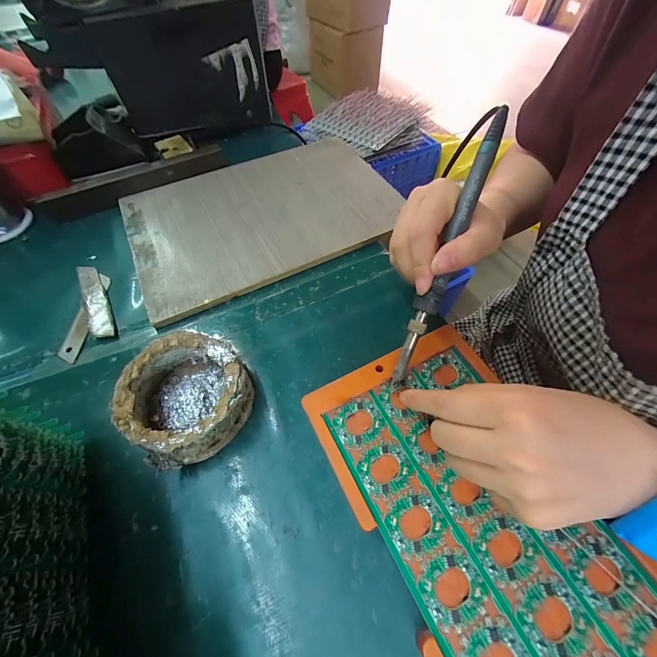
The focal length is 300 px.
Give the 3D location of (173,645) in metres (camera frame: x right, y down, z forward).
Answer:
(-0.085, 0.173, 0.165)

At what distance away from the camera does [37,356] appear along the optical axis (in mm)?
257

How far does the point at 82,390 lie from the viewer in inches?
9.49

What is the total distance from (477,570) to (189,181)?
1.490 feet

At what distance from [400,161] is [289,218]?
0.842 metres

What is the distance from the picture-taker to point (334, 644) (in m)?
0.167

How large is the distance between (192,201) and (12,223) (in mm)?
198

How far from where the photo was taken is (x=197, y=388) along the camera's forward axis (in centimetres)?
23.0

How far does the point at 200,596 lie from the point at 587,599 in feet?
0.715

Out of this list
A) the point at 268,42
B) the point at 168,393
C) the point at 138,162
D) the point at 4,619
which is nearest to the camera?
the point at 4,619

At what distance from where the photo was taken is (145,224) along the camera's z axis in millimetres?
329

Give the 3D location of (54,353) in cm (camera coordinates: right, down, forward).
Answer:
(-23.7, 2.1, 25.8)

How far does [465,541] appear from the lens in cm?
18.1

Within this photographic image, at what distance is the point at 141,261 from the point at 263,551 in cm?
27.9

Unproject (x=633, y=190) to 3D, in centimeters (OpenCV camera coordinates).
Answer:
(17.6, -8.0, 17.4)

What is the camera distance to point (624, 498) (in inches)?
5.86

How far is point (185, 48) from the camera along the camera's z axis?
1.173 feet

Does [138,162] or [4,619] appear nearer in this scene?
[4,619]

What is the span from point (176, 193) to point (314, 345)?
0.262 metres

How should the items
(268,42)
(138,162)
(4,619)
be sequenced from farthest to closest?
(268,42), (138,162), (4,619)

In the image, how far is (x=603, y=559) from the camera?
175 mm

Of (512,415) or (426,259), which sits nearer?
(512,415)
